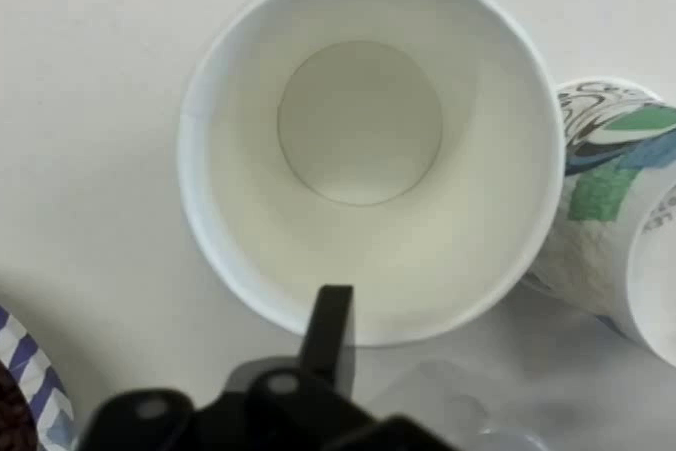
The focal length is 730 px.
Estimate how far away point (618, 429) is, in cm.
31.9
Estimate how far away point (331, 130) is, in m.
0.273
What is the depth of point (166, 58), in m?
0.265
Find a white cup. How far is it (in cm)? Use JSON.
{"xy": [370, 148], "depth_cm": 27.6}
